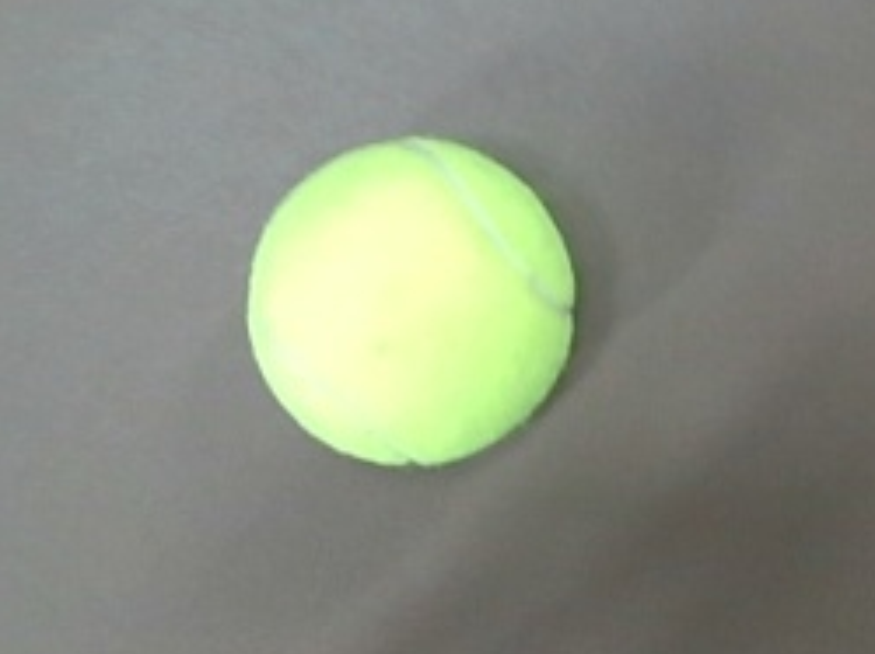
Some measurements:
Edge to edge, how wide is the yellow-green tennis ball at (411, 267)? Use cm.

About 6.3 centimeters.

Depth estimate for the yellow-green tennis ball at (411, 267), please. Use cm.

About 25.5 centimeters.

